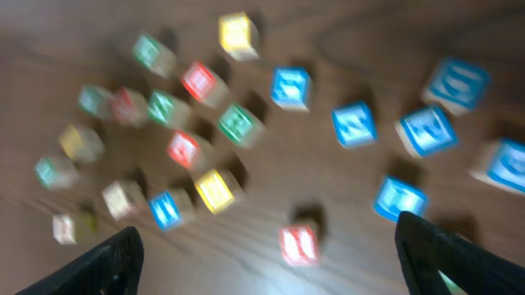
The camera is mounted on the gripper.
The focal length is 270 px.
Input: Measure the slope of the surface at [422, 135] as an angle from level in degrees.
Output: About 2 deg
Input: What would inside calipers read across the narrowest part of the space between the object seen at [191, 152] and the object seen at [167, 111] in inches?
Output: About 0.6 inches
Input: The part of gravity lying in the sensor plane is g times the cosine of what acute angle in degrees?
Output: About 71 deg
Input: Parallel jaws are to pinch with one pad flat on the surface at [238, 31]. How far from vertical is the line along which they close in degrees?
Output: About 3 deg
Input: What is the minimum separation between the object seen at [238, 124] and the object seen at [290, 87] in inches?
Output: About 0.9 inches
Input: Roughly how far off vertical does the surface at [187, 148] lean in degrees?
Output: About 89 deg
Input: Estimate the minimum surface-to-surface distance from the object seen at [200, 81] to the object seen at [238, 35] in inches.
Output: About 1.0 inches
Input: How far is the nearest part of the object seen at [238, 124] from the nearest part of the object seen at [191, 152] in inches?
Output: About 1.1 inches
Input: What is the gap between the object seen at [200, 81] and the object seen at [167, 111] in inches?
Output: About 0.7 inches
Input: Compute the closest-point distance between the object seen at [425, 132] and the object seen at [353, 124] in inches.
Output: About 0.6 inches
